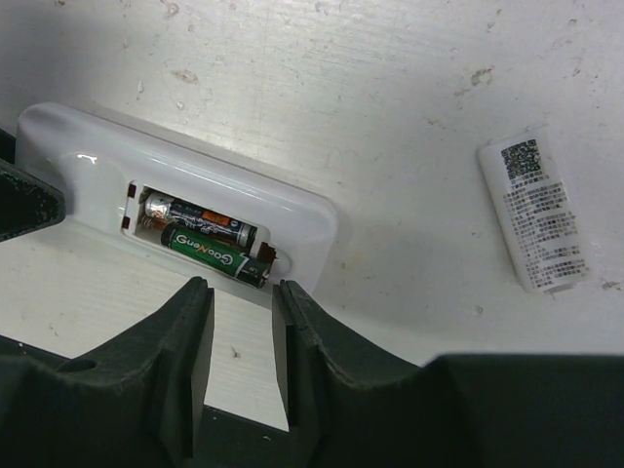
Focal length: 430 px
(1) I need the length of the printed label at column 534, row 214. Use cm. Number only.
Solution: 5.7
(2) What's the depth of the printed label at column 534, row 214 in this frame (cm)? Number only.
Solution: 14.5
